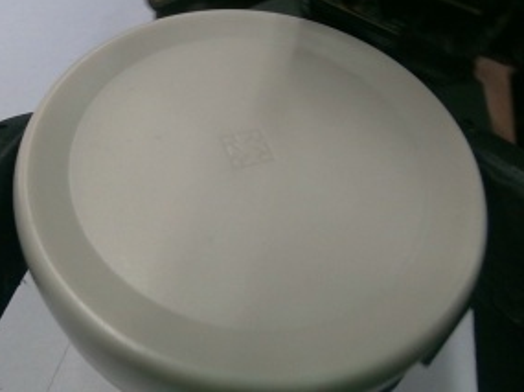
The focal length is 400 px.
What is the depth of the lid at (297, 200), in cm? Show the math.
Real size ~ 8.1 cm
Edge pixels: (15, 200), (484, 200)
Size in pixels = 484 - 15 = 469 px
Depth = focal length * real size / size in pixels = 400 * 8.1 / 469 = 6.9 cm
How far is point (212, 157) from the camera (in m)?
0.074
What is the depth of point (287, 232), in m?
0.067
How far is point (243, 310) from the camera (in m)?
0.059
